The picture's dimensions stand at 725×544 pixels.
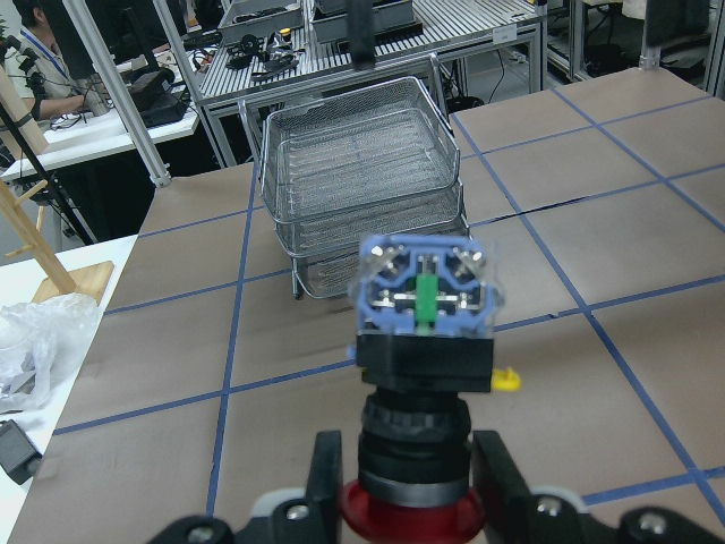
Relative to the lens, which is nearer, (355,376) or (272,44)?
(355,376)

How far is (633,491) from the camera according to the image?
0.487 metres

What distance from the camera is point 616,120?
104.7 centimetres

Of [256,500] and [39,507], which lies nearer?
[256,500]

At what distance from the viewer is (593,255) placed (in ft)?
2.465

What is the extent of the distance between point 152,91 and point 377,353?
5.514 feet

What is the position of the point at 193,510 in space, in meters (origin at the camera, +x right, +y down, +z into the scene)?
(-0.187, 0.257, 0.561)

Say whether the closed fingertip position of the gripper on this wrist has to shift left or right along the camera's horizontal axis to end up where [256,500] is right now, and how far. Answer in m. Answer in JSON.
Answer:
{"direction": "left", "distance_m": 0.130}

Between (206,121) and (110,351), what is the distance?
0.896 meters

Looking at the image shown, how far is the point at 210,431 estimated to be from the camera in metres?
0.641

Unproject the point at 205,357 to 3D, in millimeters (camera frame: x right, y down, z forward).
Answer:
(-231, 123, 747)

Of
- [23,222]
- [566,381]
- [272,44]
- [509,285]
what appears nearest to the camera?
[566,381]

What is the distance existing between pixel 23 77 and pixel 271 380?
1.640 metres

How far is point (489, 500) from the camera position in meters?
0.134

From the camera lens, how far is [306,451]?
0.591 m

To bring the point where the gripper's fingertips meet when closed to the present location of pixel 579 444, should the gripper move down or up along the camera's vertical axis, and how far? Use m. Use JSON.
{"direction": "down", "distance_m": 0.118}

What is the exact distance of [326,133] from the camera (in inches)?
35.17

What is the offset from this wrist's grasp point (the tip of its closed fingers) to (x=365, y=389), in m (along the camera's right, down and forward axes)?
(-0.015, 0.087, 0.483)

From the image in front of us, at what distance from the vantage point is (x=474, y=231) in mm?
852

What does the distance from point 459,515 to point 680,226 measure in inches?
30.76

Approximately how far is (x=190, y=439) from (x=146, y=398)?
0.368 ft

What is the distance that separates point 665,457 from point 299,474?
1.215ft

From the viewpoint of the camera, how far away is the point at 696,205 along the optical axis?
79.1 centimetres

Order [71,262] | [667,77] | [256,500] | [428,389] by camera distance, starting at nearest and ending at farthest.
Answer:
[428,389], [256,500], [71,262], [667,77]

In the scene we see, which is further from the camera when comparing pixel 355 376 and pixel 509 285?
pixel 509 285

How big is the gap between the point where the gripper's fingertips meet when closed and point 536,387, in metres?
0.479

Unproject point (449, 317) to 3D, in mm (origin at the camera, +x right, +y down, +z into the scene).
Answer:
(19, 11, 123)
